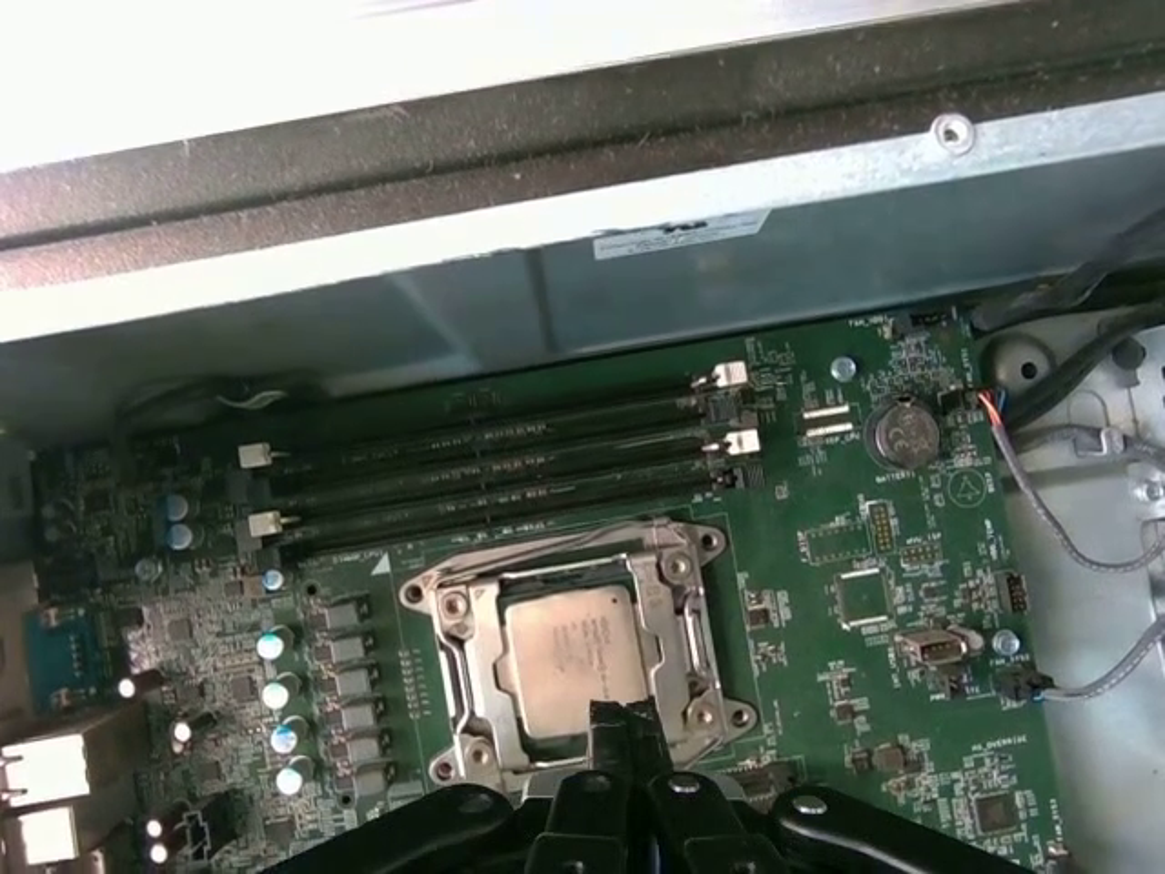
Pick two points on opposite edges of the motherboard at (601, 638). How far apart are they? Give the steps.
Actual span: about 30.4 cm
Endpoints: (42, 713), (1024, 583)
Apparent span = sqrt((1024 - 42)^2 + (713 - 583)^2) = 991 px
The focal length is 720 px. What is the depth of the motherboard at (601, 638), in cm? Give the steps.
Depth = focal length * actual span / apparent span = 720 * 30.4 / 991 = 22.1 cm
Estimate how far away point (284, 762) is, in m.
0.224
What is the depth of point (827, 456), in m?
0.230
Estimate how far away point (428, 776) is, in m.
0.224
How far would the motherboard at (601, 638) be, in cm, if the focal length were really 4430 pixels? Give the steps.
Depth = focal length * actual span / apparent span = 4430 * 30.4 / 991 = 135.9 cm
